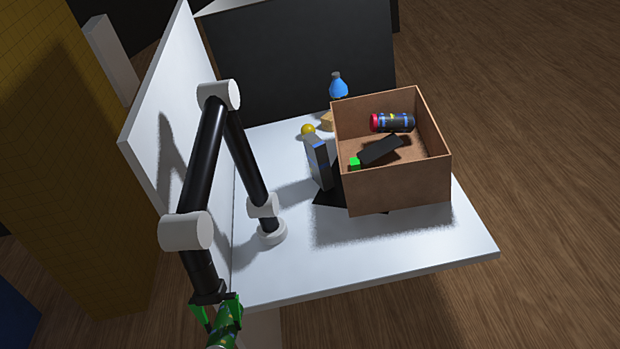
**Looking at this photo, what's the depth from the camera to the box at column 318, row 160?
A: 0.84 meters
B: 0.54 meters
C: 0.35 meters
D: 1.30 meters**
D: 1.30 meters

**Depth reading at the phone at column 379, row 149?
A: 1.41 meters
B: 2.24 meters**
A: 1.41 meters

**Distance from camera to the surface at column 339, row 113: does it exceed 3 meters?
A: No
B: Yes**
A: No

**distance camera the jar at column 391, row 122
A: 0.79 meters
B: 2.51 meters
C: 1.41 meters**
C: 1.41 meters

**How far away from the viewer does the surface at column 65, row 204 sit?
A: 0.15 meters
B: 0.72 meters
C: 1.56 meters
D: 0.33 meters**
C: 1.56 meters

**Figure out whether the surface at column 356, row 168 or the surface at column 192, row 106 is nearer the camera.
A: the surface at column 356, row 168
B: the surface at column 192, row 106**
B: the surface at column 192, row 106

